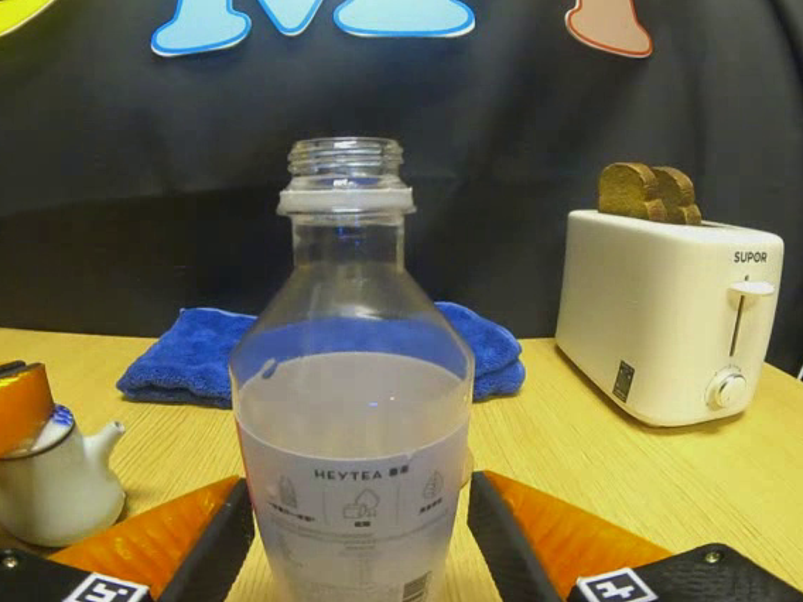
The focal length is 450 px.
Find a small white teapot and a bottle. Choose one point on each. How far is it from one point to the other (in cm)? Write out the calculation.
Small white teapot: pixel (55, 493), depth ≈ 15.5 cm
Bottle: pixel (351, 359), depth ≈ 9.3 cm
Gap across the image ≈ 16.9 cm
Depth gap = 15.5 − 9.3 = 6.2 cm
Distance = √(gap across the image² + depth gap²) = √(16.9² + 6.2²) = 18.0 cm
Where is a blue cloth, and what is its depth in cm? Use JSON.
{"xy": [176, 373], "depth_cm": 34.2}
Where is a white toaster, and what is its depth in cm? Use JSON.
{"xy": [666, 317], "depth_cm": 24.8}
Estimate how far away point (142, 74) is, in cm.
39.6
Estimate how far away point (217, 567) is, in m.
0.09
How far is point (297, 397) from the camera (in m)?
0.09
